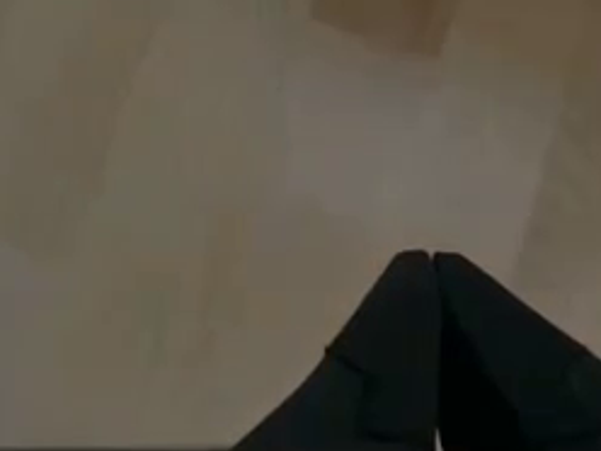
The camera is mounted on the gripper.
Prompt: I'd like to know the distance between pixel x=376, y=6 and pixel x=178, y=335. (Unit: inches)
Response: 4.6 inches

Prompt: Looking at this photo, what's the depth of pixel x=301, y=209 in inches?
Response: 9.4 inches

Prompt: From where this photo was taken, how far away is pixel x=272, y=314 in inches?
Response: 9.3 inches

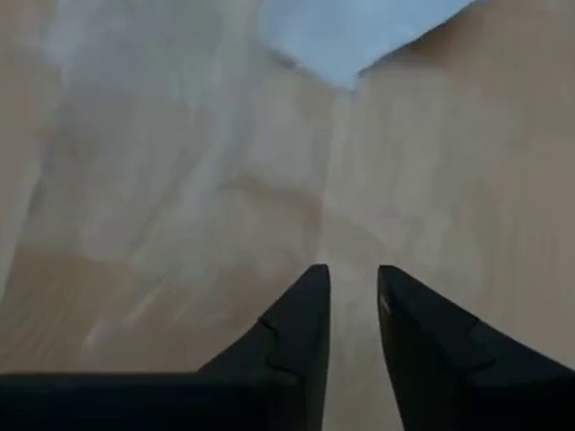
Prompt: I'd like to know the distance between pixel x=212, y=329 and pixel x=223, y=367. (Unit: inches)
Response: 2.8 inches

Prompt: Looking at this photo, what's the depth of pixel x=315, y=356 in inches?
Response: 2.8 inches

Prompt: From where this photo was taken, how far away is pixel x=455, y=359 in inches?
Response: 2.5 inches

